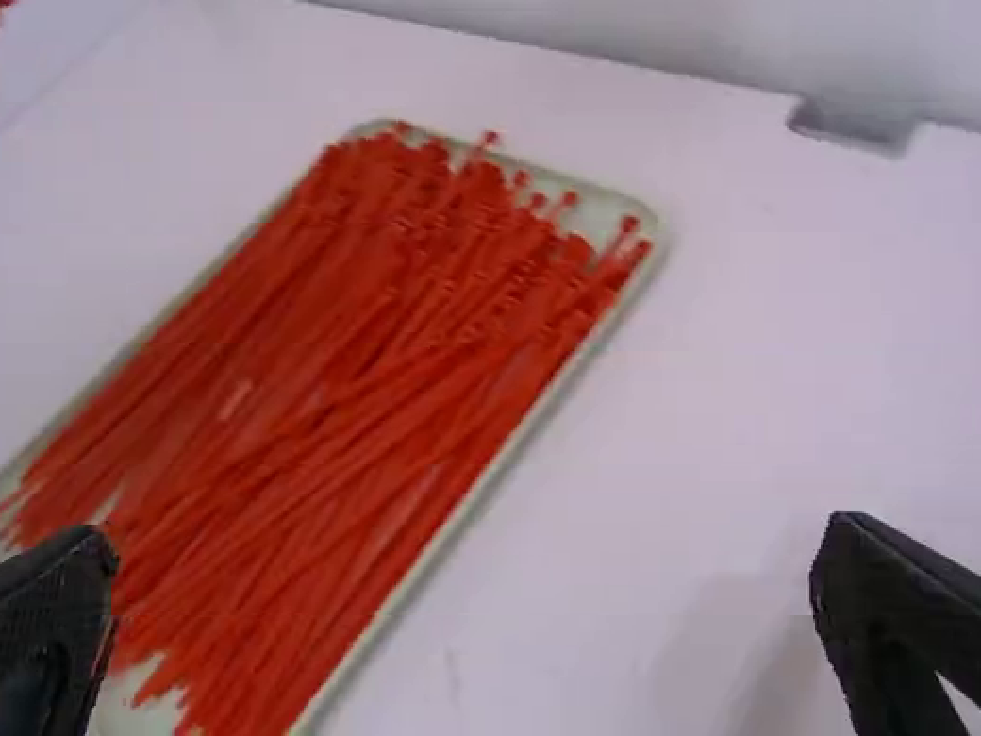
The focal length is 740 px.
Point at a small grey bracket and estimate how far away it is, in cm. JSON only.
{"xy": [876, 131], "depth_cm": 42.3}
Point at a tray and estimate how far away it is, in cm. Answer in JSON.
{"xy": [602, 206], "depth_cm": 43.8}
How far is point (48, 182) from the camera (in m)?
0.658
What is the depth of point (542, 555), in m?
0.328
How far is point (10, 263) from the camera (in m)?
0.597
